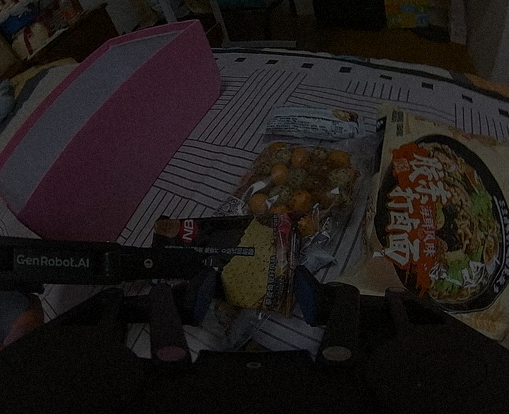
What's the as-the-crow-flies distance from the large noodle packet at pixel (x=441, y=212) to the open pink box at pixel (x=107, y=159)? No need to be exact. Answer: ~266 mm.
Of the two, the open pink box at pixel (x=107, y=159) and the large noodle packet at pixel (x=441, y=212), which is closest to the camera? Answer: The large noodle packet.
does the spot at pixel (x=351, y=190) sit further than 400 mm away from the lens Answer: No.
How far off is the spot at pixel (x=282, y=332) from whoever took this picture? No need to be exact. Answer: ~178 mm.
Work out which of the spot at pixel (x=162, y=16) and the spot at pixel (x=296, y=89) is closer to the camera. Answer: The spot at pixel (x=296, y=89).
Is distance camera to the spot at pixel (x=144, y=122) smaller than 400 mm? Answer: Yes.
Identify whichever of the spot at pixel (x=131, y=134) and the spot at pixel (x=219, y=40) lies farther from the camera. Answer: The spot at pixel (x=219, y=40).
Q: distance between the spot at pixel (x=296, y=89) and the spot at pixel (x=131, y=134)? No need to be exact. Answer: ~196 mm.
